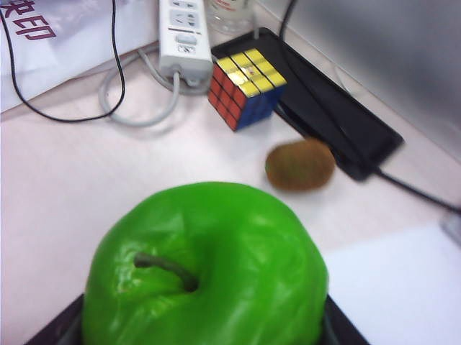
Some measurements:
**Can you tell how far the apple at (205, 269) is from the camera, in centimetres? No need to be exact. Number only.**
9

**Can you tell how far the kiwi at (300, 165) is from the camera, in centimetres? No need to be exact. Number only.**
30

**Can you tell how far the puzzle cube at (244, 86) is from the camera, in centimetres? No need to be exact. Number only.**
33

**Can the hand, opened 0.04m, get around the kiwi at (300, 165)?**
no

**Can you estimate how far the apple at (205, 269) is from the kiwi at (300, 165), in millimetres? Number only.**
230

